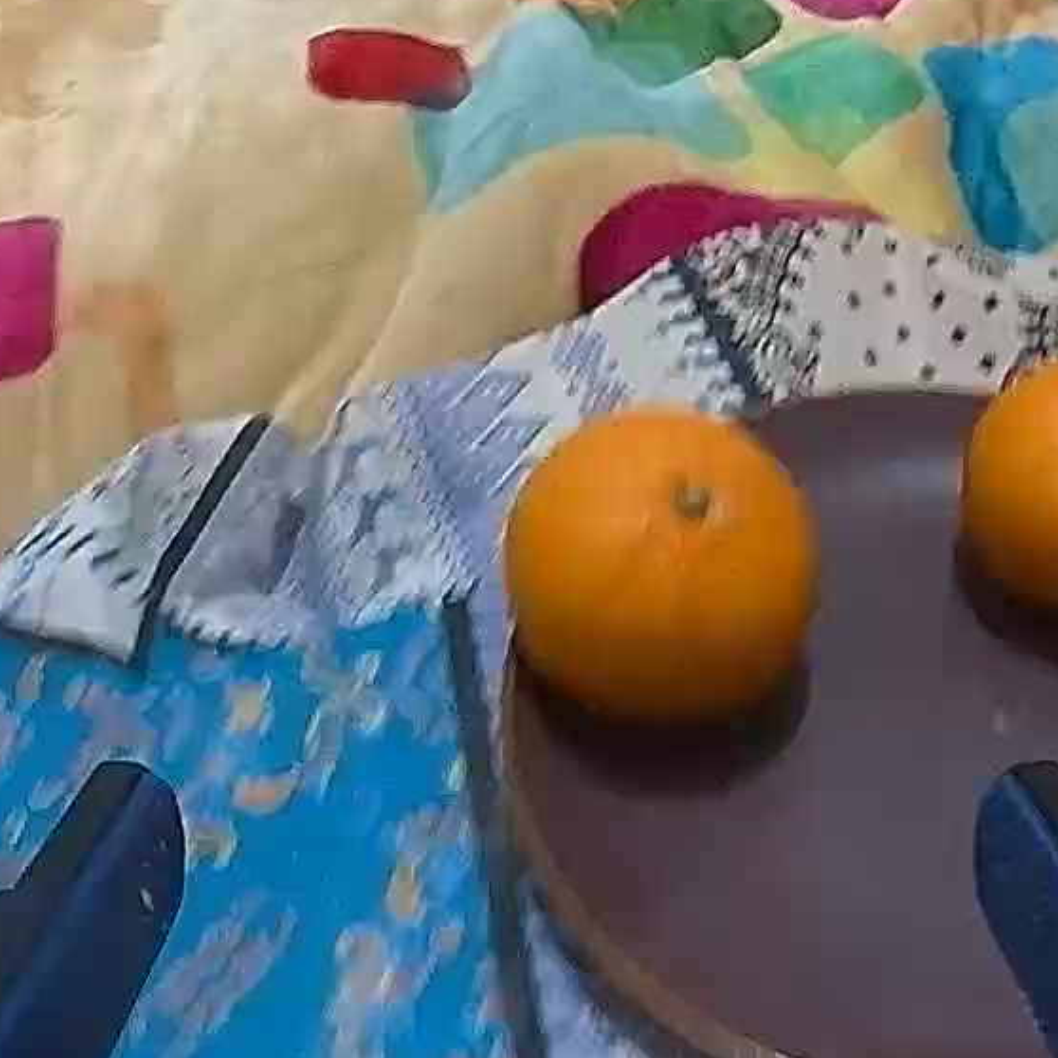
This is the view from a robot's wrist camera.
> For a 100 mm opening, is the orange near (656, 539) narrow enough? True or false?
true
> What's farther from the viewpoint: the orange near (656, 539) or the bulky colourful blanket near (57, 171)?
the bulky colourful blanket
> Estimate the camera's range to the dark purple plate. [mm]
228 mm
